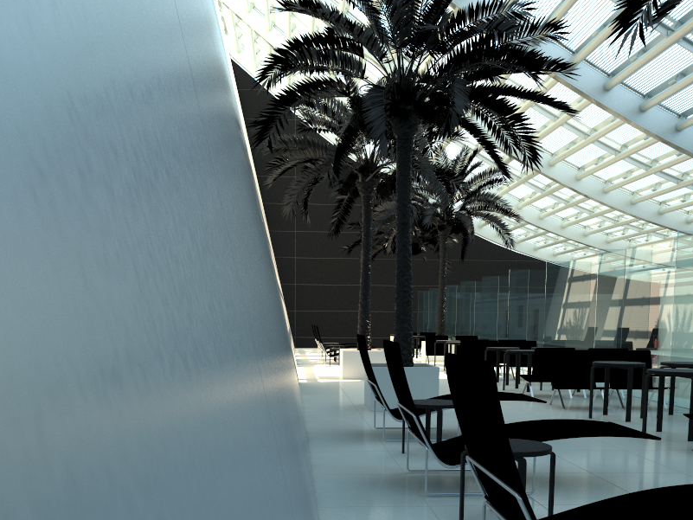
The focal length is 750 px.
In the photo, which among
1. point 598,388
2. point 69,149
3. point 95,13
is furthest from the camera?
point 598,388

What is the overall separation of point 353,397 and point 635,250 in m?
5.69

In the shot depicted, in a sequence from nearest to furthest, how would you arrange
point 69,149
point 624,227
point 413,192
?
point 69,149 < point 413,192 < point 624,227

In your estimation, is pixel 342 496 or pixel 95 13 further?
pixel 342 496

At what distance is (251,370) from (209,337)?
676 mm

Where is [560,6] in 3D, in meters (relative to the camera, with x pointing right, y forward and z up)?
(4.26, 16.34, 4.93)

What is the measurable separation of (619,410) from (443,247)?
14.1 meters

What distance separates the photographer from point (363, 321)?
17.2 metres

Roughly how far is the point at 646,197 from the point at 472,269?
13.9m

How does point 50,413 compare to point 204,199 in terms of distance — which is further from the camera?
point 204,199

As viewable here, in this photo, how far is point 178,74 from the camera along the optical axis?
1575mm

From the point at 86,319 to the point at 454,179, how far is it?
18065 mm

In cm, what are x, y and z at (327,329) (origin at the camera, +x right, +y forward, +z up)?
(-90, 3593, -327)

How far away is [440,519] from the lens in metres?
4.77

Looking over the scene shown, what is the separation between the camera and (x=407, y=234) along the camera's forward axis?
455 inches

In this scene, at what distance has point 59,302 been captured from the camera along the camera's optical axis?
38cm

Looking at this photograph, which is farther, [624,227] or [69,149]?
[624,227]

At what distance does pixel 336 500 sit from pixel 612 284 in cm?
1016

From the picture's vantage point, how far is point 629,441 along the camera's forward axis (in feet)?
26.7

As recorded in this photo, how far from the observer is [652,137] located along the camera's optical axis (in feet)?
60.2

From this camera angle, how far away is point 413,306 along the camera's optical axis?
1430 inches

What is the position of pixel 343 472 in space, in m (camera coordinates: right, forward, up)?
(-0.02, 6.29, -1.81)

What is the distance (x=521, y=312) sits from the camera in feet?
64.5
